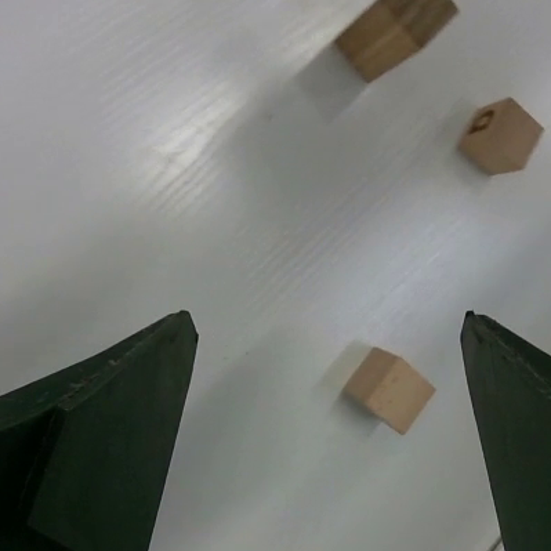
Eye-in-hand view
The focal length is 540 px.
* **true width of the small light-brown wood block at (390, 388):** 1.5 inches
